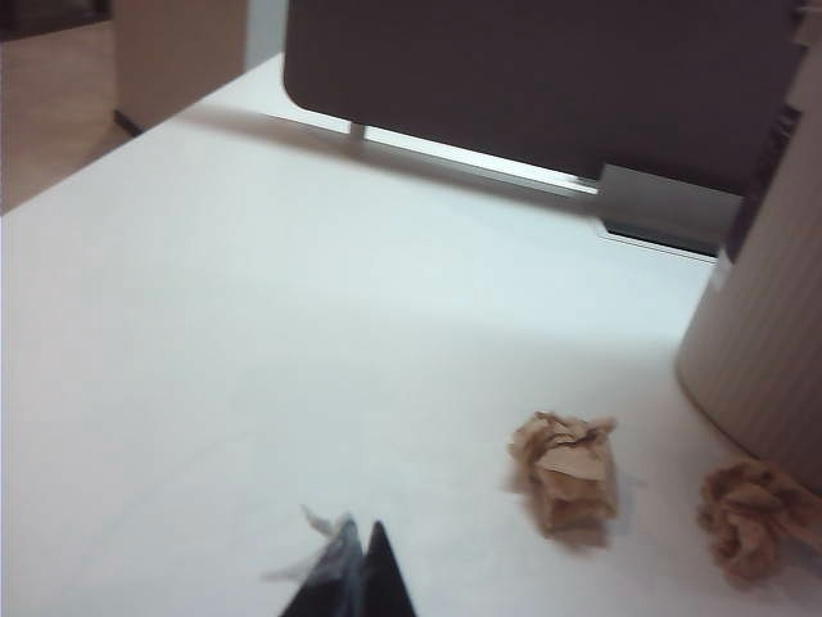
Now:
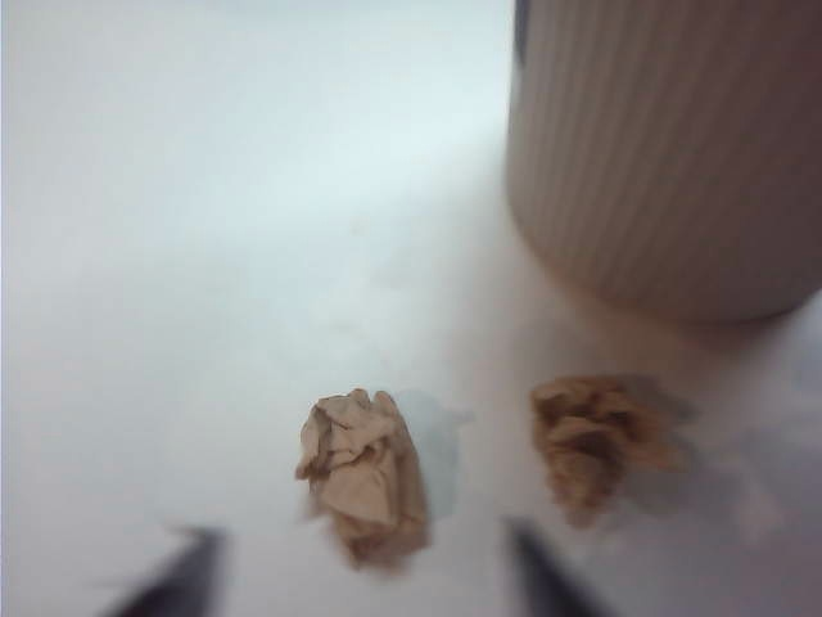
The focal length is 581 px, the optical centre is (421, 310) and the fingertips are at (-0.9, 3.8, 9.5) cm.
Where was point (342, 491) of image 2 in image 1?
[559, 460]
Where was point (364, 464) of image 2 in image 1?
[581, 448]
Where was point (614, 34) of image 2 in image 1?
out of view
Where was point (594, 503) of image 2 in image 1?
[751, 577]
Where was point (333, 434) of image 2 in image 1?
[553, 427]
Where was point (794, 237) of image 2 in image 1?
out of view
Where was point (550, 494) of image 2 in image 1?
[712, 558]
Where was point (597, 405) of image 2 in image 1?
[769, 481]
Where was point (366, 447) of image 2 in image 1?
[590, 432]
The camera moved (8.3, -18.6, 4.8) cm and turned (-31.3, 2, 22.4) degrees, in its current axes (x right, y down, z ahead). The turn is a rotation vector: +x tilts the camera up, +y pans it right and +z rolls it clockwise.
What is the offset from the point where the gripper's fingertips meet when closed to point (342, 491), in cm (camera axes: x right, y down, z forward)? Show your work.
Match in image 1: (559, 460)
Lens distortion: small
Corrected for the turn = (559, 460) rotated by (31.3, -2, -22.4) degrees = (526, 79)
Disparity in y = 79 - 491 = -412 px
Pixels from centre = 79 - 310 = -231 px
Depth = (focal length × move down - pixels from centre × move ahead) / disparity = (581 × (-18.6) - (-231) × 4.8) / (-412) = (-10806.6 - (-1108.8)) / (-412) = -9697.8 / (-412) = 23.5 cm
Right of the camera = (x - centre x) × depth / focal length = (342 - 421) × 23.5 / 581 = -3.2 cm
Down from the camera = (y - centre y) × depth / focal length = (491 - 310) × 23.5 / 581 = 7.3 cm
From the fingertips = (right, down, depth) - fingertips = (-3.2, 7.3, 23.5) - (-0.9, 3.8, 9.5) = (-2.3, 3.5, 14.0) cm
If I closed now, would that point be between the fingertips? no
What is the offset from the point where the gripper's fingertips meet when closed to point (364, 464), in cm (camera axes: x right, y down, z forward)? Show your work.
Match in image 1: (581, 448)
Lens distortion: small
Corrected for the turn = (581, 448) rotated by (31.3, -2, -22.4) degrees = (544, 58)
Disparity in y = 58 - 464 = -406 px
Pixels from centre = 58 - 310 = -252 px
Depth = (focal length × move down - pixels from centre × move ahead) / disparity = (581 × (-18.6) - (-252) × 4.8) / (-406) = (-10806.6 - (-1209.6)) / (-406) = -9597 / (-406) = 23.6 cm
Right of the camera = (x - centre x) × depth / focal length = (364 - 421) × 23.6 / 581 = -2.3 cm
Down from the camera = (y - centre y) × depth / focal length = (464 - 310) × 23.6 / 581 = 6.3 cm
From the fingertips = (right, down, depth) - fingertips = (-2.3, 6.3, 23.6) - (-0.9, 3.8, 9.5) = (-1.4, 2.5, 14.1) cm
If I closed now, would that point be between the fingertips? no
